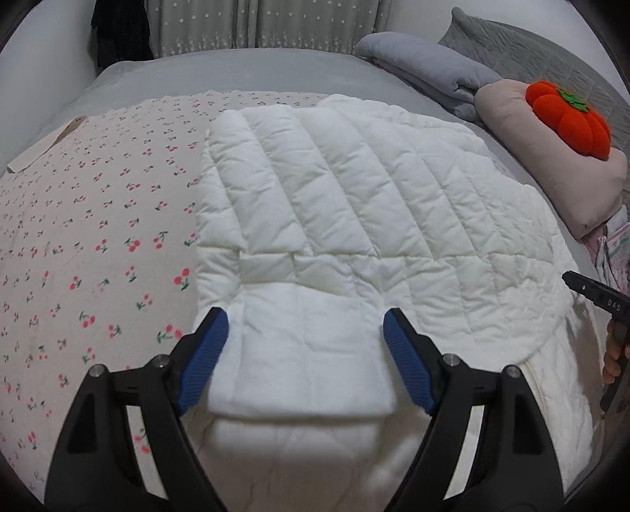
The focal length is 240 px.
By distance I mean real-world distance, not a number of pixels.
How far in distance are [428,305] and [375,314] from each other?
34 millimetres

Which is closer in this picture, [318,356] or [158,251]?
[318,356]

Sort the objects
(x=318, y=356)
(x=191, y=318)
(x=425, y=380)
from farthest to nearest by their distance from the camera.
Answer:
(x=191, y=318) > (x=318, y=356) > (x=425, y=380)

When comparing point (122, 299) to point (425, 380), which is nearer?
point (425, 380)

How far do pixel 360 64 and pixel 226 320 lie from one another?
3.806 feet

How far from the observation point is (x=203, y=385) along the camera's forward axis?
3.01 inches

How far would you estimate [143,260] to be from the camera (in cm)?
14.3

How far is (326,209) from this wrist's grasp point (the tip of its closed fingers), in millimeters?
62

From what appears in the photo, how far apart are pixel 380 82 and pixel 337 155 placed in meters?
0.716

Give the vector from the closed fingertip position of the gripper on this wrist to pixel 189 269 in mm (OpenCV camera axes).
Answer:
(-73, -25, 15)

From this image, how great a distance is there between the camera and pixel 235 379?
0.297 feet

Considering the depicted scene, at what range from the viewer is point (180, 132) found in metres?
0.250

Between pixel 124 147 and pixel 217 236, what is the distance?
23.9 centimetres

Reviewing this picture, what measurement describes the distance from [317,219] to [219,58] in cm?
88.5

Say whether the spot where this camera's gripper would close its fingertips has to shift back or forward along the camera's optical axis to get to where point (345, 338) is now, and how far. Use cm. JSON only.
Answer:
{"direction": "back", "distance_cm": 2.2}

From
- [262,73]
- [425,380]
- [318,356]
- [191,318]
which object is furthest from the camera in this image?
[262,73]

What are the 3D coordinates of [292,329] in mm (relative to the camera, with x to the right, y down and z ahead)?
(-5, 34, 109)

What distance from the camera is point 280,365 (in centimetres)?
9.7

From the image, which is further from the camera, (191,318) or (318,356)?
(191,318)

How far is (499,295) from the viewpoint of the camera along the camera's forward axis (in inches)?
4.97

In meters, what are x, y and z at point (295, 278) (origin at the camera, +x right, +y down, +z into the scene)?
(-0.004, 0.012, 0.123)

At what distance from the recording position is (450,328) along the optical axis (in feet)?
0.388

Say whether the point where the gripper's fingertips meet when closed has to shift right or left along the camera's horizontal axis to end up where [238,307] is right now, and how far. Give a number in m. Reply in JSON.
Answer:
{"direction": "left", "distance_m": 0.032}

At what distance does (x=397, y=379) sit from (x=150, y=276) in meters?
0.155

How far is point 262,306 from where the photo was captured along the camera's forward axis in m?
0.115

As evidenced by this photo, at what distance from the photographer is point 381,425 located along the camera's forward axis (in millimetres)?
86

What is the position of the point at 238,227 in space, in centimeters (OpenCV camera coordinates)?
(-3.5, -1.5, 12.8)
